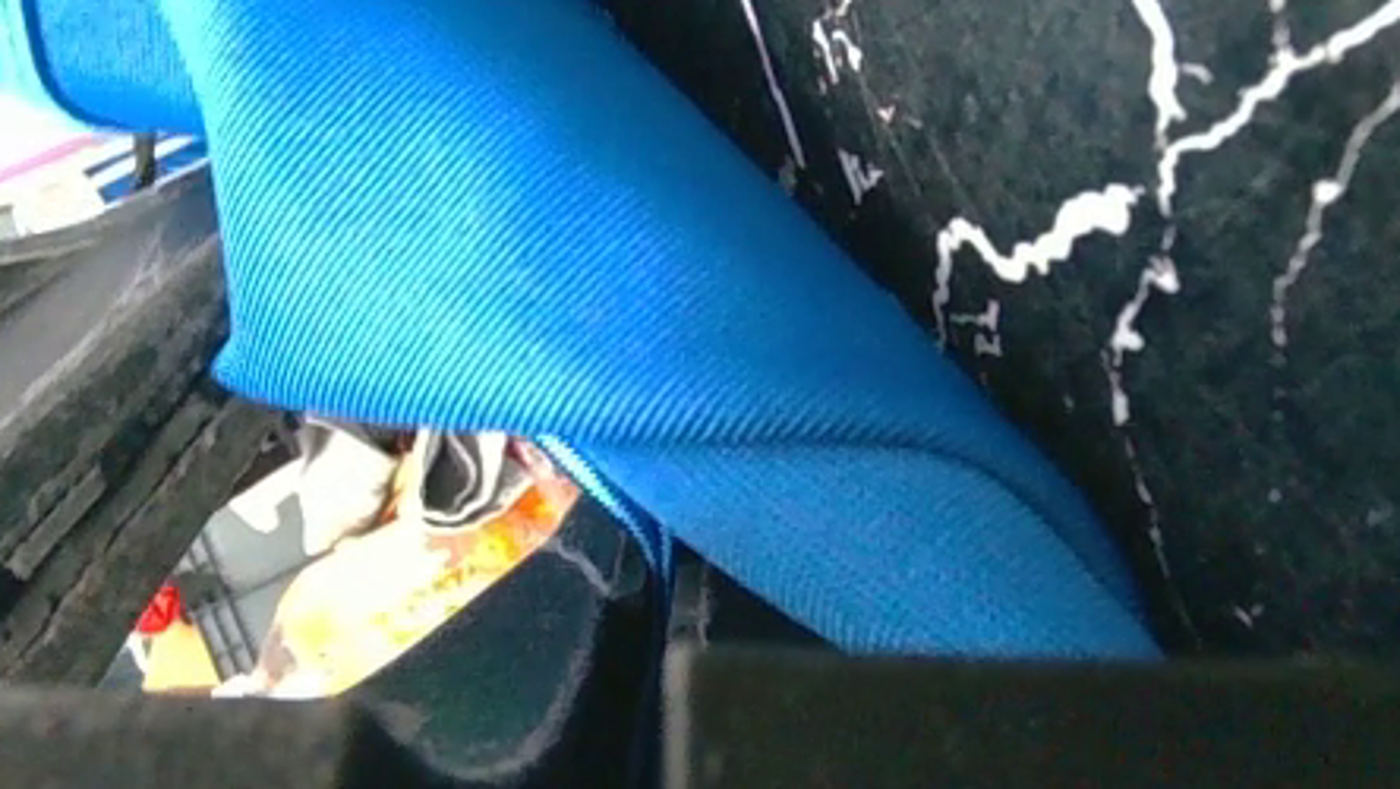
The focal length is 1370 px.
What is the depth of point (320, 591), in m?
0.723
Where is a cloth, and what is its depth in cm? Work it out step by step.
Location: (528, 266)
Edge pixels: (388, 420), (694, 111)
Span in the image = sqrt((694 - 388)**2 + (420 - 111)**2) = 435 px
Real span ~ 3.1 cm
Distance = focal length * real span / span in the image = 1370 * 3.1 / 435 = 9.8 cm
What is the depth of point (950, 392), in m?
0.084
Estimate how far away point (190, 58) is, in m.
0.099
